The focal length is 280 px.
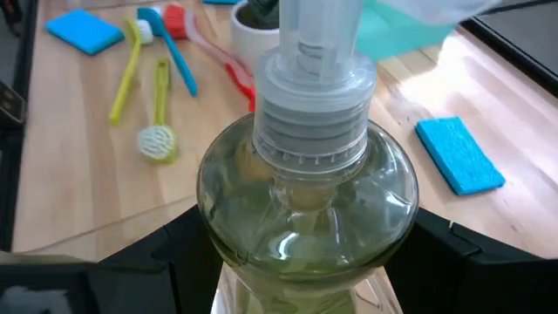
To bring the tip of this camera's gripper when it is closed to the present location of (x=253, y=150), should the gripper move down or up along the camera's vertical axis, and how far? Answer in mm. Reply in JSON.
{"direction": "up", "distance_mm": 20}

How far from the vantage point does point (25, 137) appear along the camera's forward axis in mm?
337

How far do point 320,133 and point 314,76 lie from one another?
1.2cm

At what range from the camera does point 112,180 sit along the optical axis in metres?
0.313

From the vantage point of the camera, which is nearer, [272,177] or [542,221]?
[272,177]

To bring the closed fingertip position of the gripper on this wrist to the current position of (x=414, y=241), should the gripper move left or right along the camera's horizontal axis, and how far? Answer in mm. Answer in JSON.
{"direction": "right", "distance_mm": 26}

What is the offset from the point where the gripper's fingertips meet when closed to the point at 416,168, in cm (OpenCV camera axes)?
(16.0, -0.2, 23.8)

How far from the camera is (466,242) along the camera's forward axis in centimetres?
6.4

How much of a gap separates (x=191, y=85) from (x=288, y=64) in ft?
1.170

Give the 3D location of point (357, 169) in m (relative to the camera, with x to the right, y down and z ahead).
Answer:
(0.021, 0.004, 0.073)

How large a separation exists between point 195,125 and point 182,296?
0.321 metres

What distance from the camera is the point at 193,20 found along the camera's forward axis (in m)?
0.459

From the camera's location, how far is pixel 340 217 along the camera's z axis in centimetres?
7.1

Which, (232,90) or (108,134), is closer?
(108,134)

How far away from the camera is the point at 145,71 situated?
41.5cm

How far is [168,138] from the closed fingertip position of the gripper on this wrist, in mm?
245

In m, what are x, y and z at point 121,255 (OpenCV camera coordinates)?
(-0.034, 0.022, 0.061)

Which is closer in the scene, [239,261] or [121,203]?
[239,261]

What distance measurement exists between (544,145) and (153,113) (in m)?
0.524

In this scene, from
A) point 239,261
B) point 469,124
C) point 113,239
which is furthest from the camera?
point 469,124

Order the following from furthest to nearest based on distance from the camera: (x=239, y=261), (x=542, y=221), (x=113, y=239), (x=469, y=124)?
(x=469, y=124)
(x=542, y=221)
(x=113, y=239)
(x=239, y=261)

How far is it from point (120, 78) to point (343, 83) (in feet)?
1.409

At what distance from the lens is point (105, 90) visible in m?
0.390

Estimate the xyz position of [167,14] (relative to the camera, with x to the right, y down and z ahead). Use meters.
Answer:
(-0.175, -0.225, 0.450)

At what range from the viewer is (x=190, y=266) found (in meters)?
0.068

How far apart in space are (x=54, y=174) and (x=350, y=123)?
1.195 ft

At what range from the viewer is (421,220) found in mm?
77
